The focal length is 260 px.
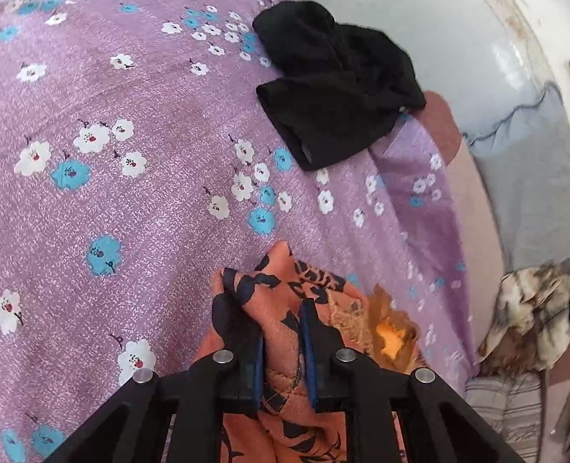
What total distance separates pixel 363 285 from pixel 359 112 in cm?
22.2

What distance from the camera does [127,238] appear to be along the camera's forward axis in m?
0.124

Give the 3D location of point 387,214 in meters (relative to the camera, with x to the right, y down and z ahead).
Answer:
(0.154, -0.027, 0.370)

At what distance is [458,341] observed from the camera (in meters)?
0.517

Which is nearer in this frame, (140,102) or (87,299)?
(87,299)

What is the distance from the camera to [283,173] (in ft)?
0.805

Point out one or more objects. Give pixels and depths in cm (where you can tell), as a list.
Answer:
- black garment [336, 84]: 26.2 cm
- striped cushion [510, 410]
- patterned beige cloth [531, 317]
- purple flowered bedsheet [112, 202]: 12.3 cm

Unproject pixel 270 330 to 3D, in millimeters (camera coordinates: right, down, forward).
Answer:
(-6, 39, 98)

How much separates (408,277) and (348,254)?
0.542ft

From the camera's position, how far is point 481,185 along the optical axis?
45.3 centimetres

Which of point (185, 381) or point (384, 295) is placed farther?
point (384, 295)

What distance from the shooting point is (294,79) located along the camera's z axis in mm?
250

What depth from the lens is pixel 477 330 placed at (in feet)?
1.716

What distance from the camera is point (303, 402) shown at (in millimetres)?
90

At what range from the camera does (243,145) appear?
217 mm

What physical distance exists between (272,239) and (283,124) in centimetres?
13.0

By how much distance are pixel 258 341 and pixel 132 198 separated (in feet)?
0.355

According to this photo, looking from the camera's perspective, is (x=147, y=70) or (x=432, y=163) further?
(x=432, y=163)
